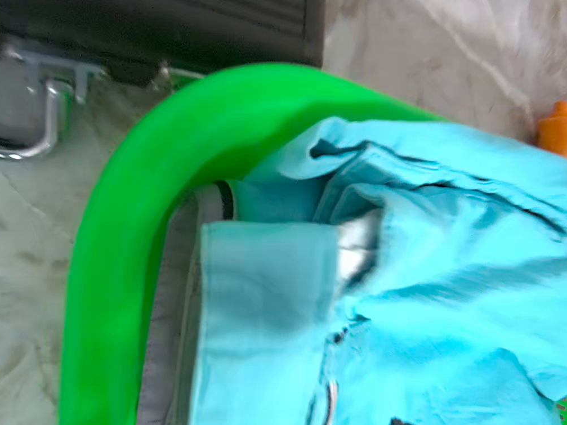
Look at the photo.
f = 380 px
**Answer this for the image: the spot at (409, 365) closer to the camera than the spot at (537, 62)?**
yes

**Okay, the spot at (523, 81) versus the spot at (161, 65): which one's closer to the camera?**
the spot at (161, 65)

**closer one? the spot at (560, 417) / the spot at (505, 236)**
the spot at (505, 236)

